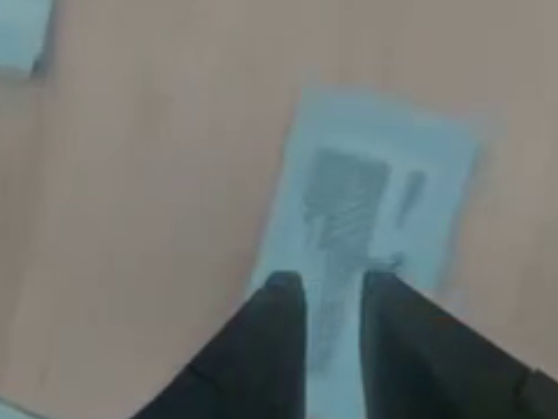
Which is the closer of the two, the point at (301, 231) or the point at (447, 366)? -> the point at (447, 366)
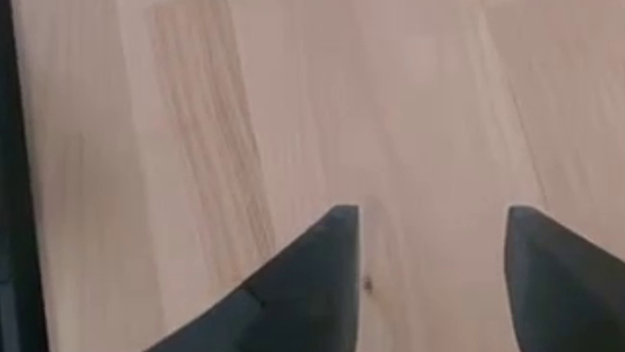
Which is the closer of the two, the point at (262, 309) or the point at (604, 239)? -> the point at (262, 309)
